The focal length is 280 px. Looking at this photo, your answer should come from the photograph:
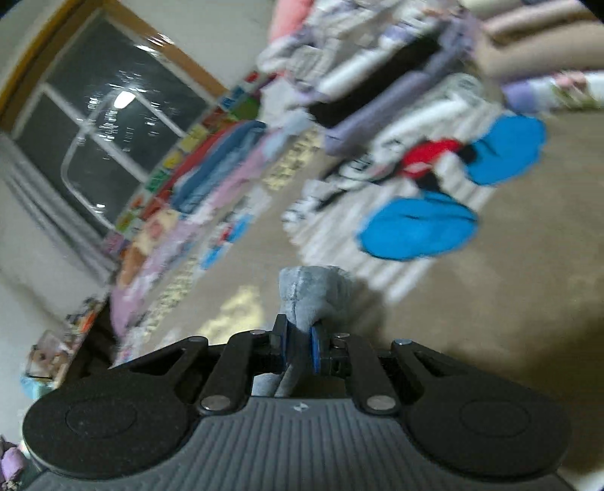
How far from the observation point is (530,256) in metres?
0.121

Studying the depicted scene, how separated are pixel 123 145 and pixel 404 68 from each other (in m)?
1.743

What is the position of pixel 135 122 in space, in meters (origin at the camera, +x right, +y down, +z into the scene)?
(-1.014, -0.817, 1.385)

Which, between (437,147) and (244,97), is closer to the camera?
(437,147)

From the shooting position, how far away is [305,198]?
447 mm

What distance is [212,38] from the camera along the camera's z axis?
127.7 cm

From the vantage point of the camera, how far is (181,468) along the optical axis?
3.5 cm

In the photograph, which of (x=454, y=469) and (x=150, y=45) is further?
(x=150, y=45)

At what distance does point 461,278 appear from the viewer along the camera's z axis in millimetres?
153

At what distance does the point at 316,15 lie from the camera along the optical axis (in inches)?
10.60

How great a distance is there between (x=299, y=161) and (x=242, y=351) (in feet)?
2.042

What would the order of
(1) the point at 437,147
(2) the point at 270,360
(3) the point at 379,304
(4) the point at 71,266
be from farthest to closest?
(4) the point at 71,266 → (1) the point at 437,147 → (3) the point at 379,304 → (2) the point at 270,360

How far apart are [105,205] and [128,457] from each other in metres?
1.946

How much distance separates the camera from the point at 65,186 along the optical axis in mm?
1359

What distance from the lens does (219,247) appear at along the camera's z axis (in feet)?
2.227

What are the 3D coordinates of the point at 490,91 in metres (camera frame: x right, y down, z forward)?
(0.227, -0.194, 0.232)

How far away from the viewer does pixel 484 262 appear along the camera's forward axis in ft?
0.476

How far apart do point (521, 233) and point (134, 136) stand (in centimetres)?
187.1

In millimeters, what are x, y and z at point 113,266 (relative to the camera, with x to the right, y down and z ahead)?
(-1224, 75, 1563)

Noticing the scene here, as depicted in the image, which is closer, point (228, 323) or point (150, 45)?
point (228, 323)

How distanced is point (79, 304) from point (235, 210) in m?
1.794

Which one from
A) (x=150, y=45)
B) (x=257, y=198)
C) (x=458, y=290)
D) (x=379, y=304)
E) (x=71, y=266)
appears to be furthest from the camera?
(x=71, y=266)

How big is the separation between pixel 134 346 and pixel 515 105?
1.043 metres
